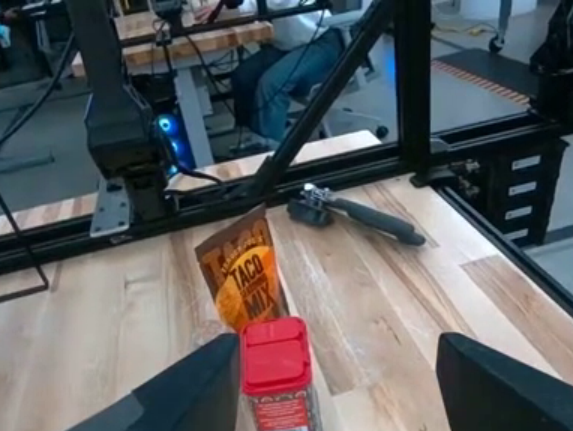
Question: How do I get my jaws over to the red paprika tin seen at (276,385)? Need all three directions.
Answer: left by 0.027 m, down by 0.118 m, forward by 0.172 m

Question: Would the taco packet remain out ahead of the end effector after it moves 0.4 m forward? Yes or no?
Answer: no

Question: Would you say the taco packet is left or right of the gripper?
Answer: left

